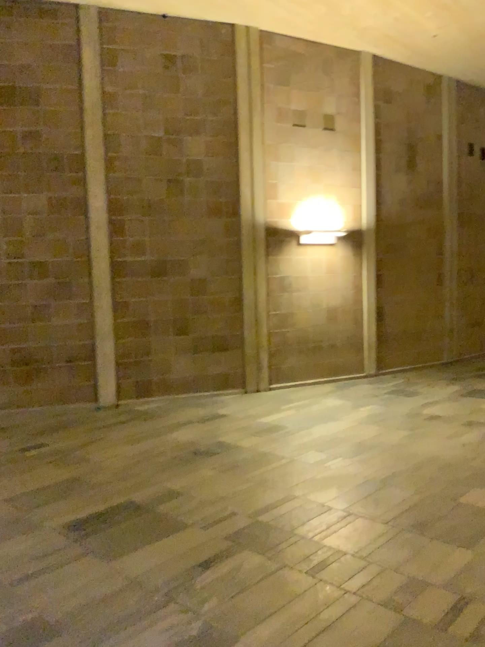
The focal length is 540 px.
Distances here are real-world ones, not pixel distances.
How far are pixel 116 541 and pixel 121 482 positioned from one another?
921 millimetres

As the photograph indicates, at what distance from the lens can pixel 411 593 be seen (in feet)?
8.14

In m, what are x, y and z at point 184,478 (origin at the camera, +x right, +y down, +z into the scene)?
(-0.43, 1.21, 4.05)

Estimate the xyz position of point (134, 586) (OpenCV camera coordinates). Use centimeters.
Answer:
(-52, 130, 261)

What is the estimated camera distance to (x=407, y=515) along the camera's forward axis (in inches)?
129

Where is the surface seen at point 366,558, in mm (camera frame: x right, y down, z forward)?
(648, 1257, 2801)

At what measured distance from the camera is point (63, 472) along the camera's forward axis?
165 inches

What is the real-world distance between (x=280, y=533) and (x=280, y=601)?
67 cm

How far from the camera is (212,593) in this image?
2.53 metres

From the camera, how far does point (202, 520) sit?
10.9 feet

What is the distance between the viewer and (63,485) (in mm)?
3943

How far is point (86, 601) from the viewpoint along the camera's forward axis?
2496 millimetres

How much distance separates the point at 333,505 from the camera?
347 cm

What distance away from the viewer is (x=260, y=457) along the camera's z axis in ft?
14.6
